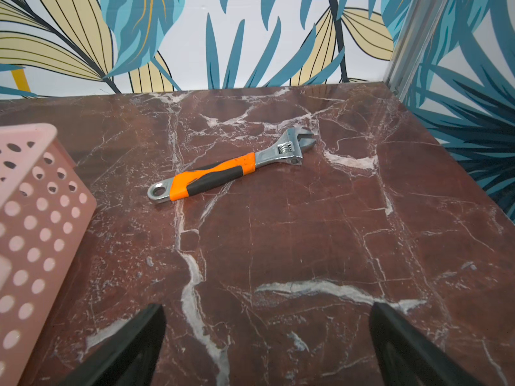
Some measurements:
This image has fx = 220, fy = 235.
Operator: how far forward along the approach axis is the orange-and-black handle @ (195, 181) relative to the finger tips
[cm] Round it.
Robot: 14 cm
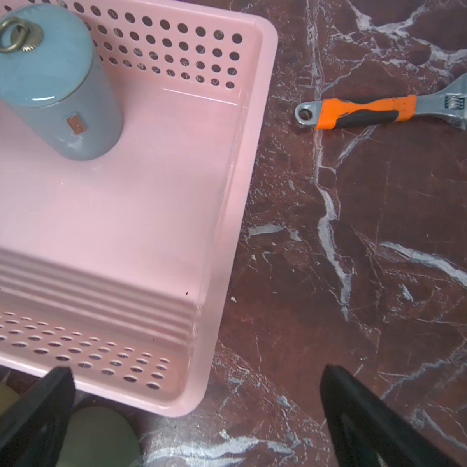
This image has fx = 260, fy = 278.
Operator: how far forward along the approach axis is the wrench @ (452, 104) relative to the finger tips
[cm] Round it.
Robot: 22 cm
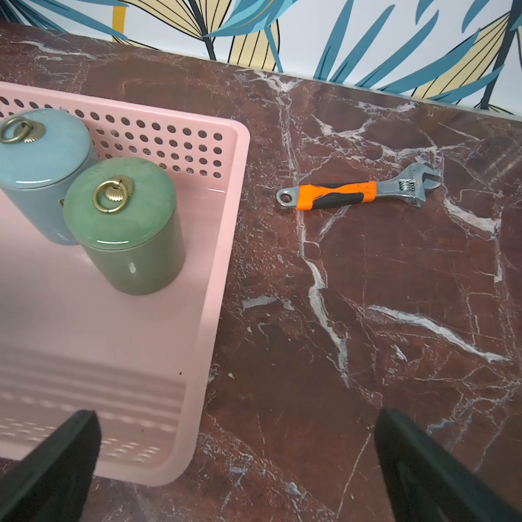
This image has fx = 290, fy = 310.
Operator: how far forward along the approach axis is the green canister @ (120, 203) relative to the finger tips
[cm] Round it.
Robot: 13 cm
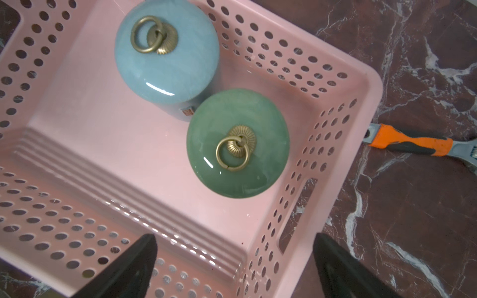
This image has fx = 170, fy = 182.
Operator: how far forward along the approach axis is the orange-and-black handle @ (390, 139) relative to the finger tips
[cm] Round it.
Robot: 12 cm
